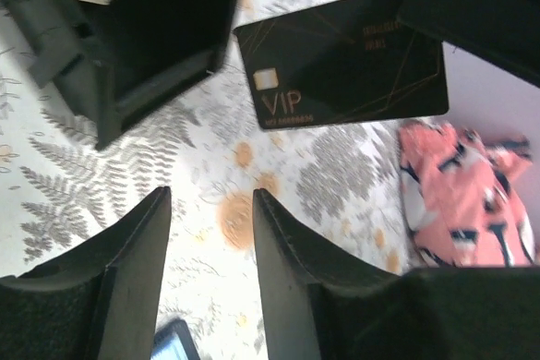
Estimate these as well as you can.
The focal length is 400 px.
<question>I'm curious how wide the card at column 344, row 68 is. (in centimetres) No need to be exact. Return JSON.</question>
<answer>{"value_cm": 5}</answer>
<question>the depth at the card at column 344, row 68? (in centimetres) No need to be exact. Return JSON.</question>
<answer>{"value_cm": 16}</answer>
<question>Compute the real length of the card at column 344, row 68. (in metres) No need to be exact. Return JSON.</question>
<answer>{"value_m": 0.07}</answer>
